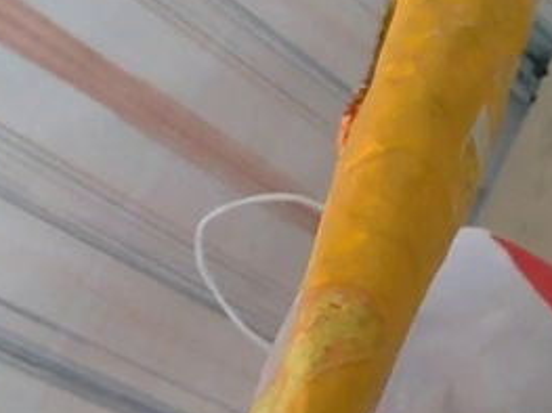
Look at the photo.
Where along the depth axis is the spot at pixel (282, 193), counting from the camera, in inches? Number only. 29.7
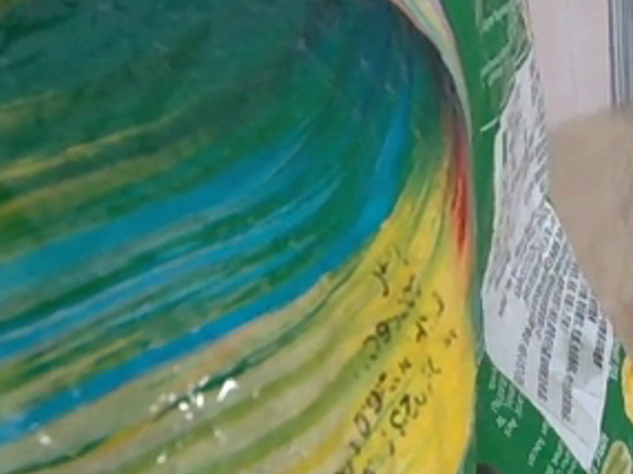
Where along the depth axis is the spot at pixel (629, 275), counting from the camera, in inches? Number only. 22.5
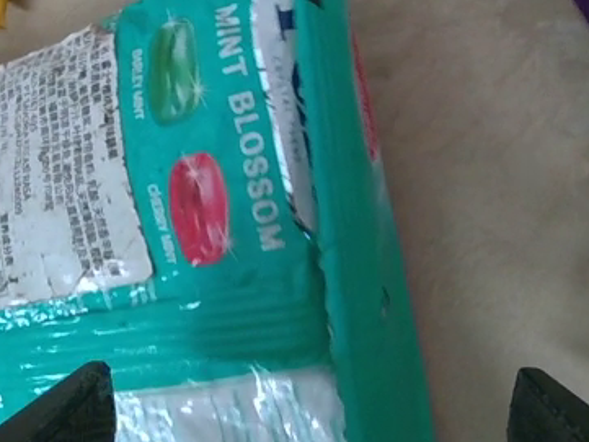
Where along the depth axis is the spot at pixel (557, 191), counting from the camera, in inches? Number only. 4.1
